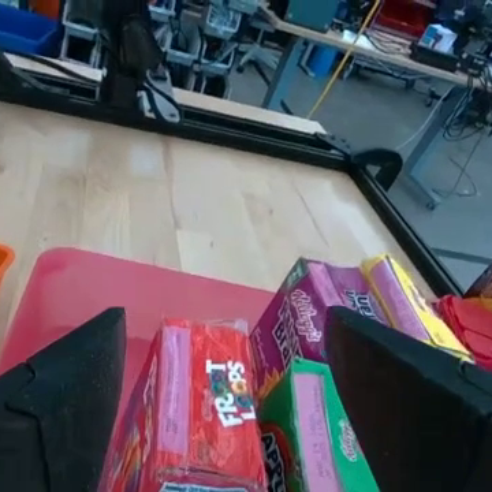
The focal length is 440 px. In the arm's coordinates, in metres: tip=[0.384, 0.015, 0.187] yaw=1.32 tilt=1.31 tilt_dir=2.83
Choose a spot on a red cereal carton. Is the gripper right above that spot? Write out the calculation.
Red cereal carton: pixel (186, 438)
Going straight down, the gripper lands at: (164, 462)
Error right in the image ≈ 0.007 m
Error up in the image ≈ 0.009 m
Image right, in the arm's axes = (cos(yaw), sin(yaw)) = (cos(1.32), sin(1.32)) = (0.248, 0.969)
Image up, in the arm's axes = (-sin(yaw), cos(yaw)) = (-0.969, 0.248)
Move = error right × image right + error up × image up = 0.007 × (0.248, 0.969) + 0.009 × (-0.969, 0.248) = (-0.007, 0.009) m
New position = tip + move = (0.384, 0.015) + (-0.007, 0.009) = (0.377, 0.024) m
Distance to move = √((-0.007)² + 0.009²) = 0.011 m
Lined up (within 0.02 m)? 0.011 < 0.02, so yes
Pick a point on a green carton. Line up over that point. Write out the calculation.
Green carton: pixel (313, 458)
Going straight down, the gripper lands at: (164, 462)
Error right in the image ≈ 0.058 m
Error up in the image ≈ 0.010 m
Image right, in the arm's axes = (cos(yaw), sin(yaw)) = (cos(1.32), sin(1.32)) = (0.248, 0.969)
Image up, in the arm's axes = (-sin(yaw), cos(yaw)) = (-0.969, 0.248)
Move = error right × image right + error up × image up = 0.058 × (0.248, 0.969) + 0.010 × (-0.969, 0.248) = (0.005, 0.059) m
New position = tip + move = (0.384, 0.015) + (0.005, 0.059) = (0.389, 0.074) m
Distance to move = √(0.005² + 0.059²) = 0.059 m
Lined up to begin with (within 0.02 m)? 0.059 ≥ 0.02, so no
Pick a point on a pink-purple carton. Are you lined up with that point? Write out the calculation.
Pink-purple carton: pixel (320, 286)
Going straight down, the gripper lands at: (164, 462)
Error right in the image ≈ 0.083 m
Error up in the image ≈ 0.107 m
Image right, in the arm's axes = (cos(yaw), sin(yaw)) = (cos(1.32), sin(1.32)) = (0.248, 0.969)
Image up, in the arm's axes = (-sin(yaw), cos(yaw)) = (-0.969, 0.248)
Move = error right × image right + error up × image up = 0.083 × (0.248, 0.969) + 0.107 × (-0.969, 0.248) = (-0.083, 0.107) m
New position = tip + move = (0.384, 0.015) + (-0.083, 0.107) = (0.301, 0.122) m
Distance to move = √((-0.083)² + 0.107²) = 0.135 m
Lined up (within 0.02 m)? 0.135 ≥ 0.02, so no
